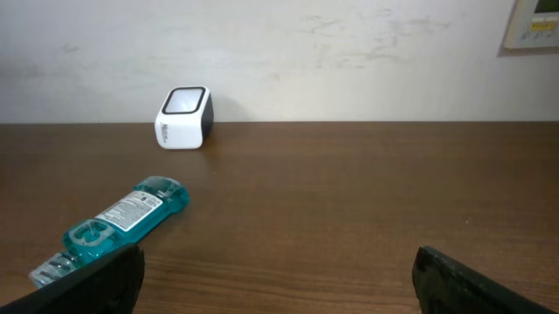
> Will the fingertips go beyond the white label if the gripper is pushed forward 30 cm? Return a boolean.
True
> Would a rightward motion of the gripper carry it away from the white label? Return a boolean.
True
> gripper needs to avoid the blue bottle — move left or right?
Right.
